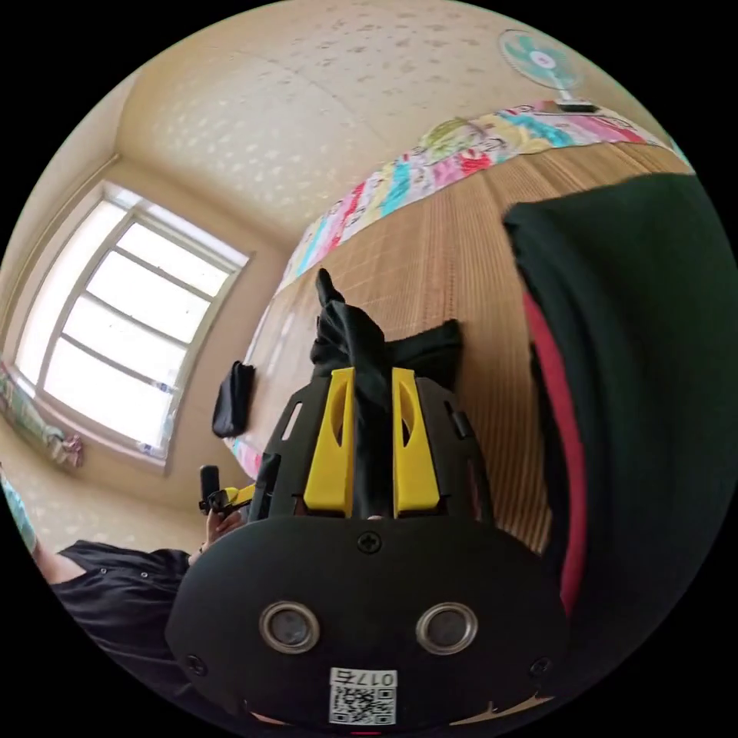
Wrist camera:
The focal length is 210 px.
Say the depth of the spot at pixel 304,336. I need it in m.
0.815 metres
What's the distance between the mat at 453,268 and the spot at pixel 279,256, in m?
2.275 metres
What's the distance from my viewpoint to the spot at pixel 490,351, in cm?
30.5 centimetres
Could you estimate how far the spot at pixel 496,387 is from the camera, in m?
0.280 metres
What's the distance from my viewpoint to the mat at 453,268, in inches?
16.6 inches
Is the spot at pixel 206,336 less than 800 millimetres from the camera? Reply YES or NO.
NO
